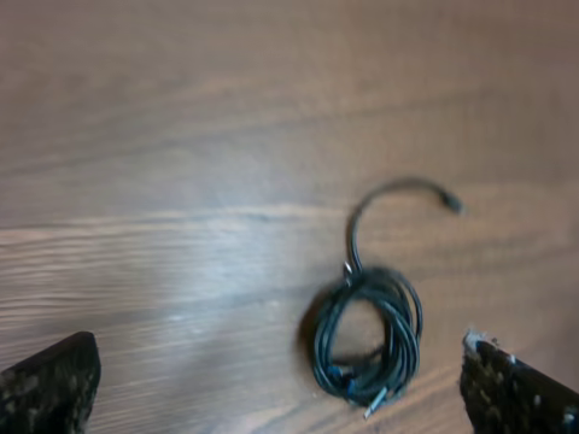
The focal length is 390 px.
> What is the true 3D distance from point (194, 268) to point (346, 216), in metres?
roughly 0.144 m
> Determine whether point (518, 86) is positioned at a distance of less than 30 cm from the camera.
nope
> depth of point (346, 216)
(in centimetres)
36.2 cm.
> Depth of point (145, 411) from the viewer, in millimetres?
Around 279 mm.
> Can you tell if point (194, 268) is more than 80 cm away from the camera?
nope
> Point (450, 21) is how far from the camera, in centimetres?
About 45.9 cm from the camera.
